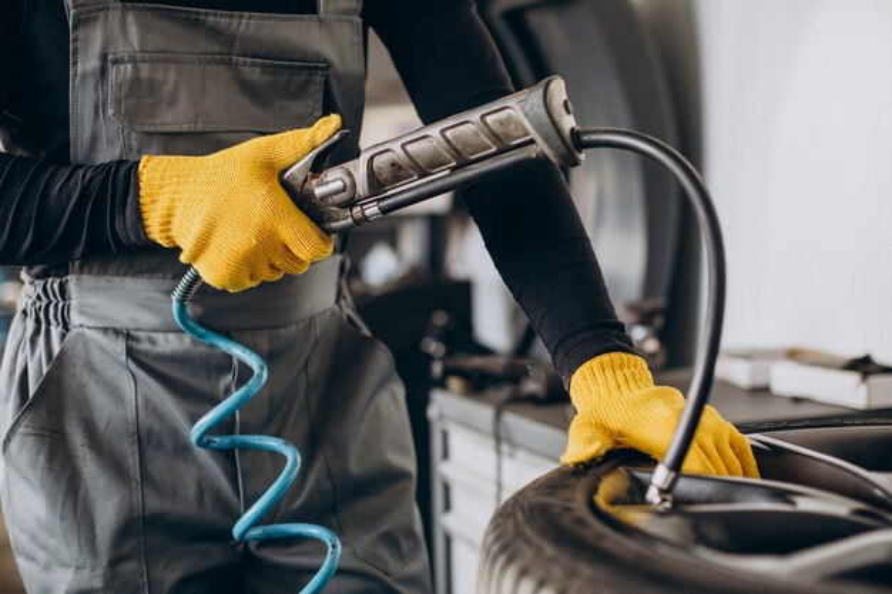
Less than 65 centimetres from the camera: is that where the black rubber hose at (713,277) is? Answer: no
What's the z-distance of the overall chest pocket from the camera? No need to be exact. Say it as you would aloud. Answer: one hundred thirty-two centimetres
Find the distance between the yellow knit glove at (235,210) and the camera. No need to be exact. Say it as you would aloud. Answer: one hundred twenty centimetres
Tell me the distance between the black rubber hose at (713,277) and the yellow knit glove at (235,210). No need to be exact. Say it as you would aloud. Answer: forty-two centimetres
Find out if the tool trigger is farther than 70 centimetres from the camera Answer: yes
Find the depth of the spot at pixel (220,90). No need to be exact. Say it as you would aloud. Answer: one hundred thirty-three centimetres
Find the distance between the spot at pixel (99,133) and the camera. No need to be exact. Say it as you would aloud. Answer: one hundred twenty-nine centimetres
